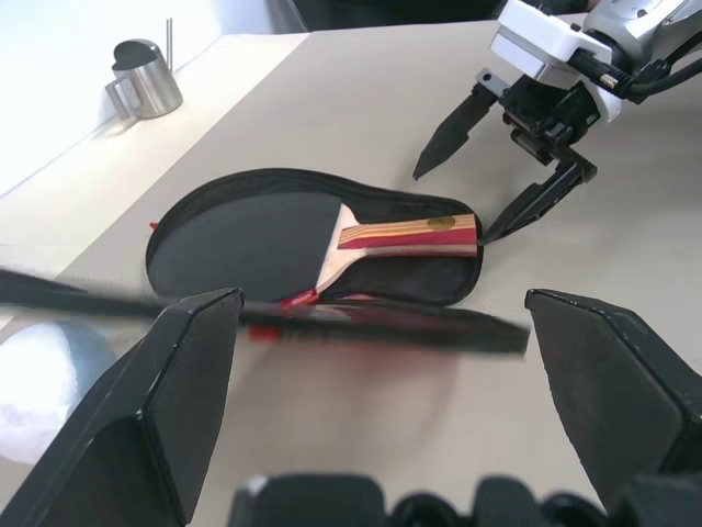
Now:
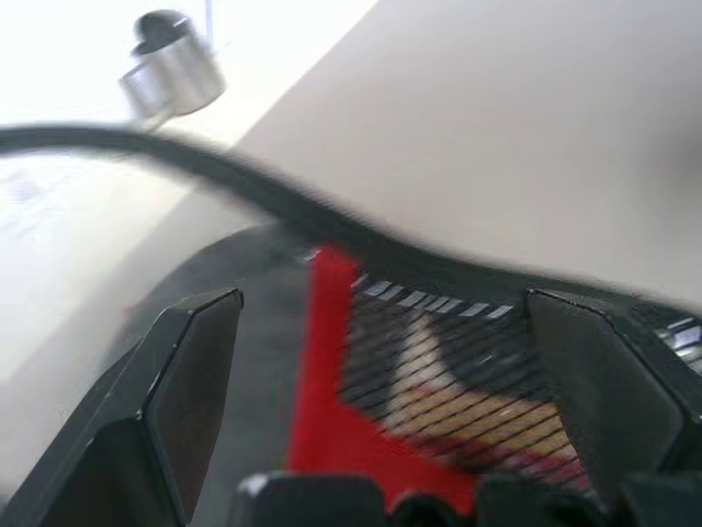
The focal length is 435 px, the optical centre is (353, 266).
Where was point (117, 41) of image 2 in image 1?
[94, 59]
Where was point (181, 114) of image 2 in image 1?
[147, 118]
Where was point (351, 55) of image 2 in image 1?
[286, 79]
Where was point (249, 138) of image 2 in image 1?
[216, 130]
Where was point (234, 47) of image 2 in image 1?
[185, 73]
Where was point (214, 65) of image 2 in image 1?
[174, 83]
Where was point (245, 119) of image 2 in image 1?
[207, 120]
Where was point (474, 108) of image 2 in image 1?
[374, 106]
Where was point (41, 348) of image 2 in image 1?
[74, 261]
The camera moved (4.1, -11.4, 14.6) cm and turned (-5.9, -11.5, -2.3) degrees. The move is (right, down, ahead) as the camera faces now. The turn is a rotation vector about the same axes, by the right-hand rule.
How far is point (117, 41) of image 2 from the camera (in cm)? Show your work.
In image 1: (94, 59)
Lens distortion: small
With the camera's turn undone = (94, 59) rotated by (5.9, 11.5, 2.3) degrees = (199, 15)
Shift in x = 199 − 117 = 82 px
Pixels from centre = 199 − 353 = -154 px
Depth = (focal length × move right − pixels from centre × move ahead) / shift = (435 × 4.1 − (-154) × 14.6) / 82 = (1783.5 − (-2248.4)) / 82 = 4031.9 / 82 = 49.2 cm
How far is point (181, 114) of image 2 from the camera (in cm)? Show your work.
In image 1: (147, 118)
Lens distortion: small
With the camera's turn undone = (147, 118) rotated by (5.9, 11.5, 2.3) degrees = (246, 72)
Shift in x = 246 − 181 = 65 px
Pixels from centre = 246 − 353 = -107 px
Depth = (focal length × move right − pixels from centre × move ahead) / shift = (435 × 4.1 − (-107) × 14.6) / 65 = (1783.5 − (-1562.2)) / 65 = 3345.7 / 65 = 51.5 cm
